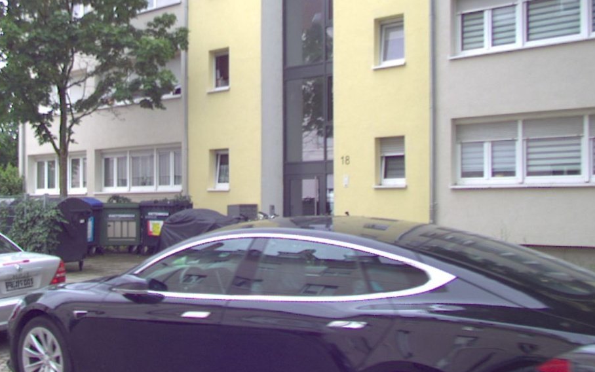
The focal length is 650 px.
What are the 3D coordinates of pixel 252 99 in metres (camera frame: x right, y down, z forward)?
(-1.24, -2.28, 17.81)

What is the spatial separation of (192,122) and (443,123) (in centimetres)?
706

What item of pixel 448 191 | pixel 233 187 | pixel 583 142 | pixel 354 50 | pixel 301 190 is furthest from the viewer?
pixel 301 190

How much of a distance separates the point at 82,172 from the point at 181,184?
464 centimetres

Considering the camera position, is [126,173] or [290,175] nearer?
[290,175]

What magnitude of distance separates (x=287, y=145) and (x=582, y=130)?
728cm

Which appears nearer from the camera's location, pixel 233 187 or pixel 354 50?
pixel 354 50

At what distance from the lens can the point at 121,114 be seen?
2024cm

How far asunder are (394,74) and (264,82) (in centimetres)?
365

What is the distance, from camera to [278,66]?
18.5 m

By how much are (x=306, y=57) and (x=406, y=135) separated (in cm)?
546

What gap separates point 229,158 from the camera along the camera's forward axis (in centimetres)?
1813

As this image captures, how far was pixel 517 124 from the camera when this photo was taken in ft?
48.9

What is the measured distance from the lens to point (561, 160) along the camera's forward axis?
14640mm

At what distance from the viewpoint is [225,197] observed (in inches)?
717

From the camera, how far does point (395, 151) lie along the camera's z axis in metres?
16.2

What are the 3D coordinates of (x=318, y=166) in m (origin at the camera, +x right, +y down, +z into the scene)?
(0.50, -0.51, 18.06)

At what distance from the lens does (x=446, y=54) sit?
15317mm

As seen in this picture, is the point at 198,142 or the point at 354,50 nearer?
the point at 354,50

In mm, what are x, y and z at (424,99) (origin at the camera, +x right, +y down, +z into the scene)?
(2734, -1870, 15587)

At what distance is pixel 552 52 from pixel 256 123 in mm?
6992

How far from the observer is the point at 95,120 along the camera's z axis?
2082 centimetres

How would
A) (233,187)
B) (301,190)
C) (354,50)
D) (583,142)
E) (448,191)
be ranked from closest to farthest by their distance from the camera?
(583,142) < (448,191) < (354,50) < (233,187) < (301,190)
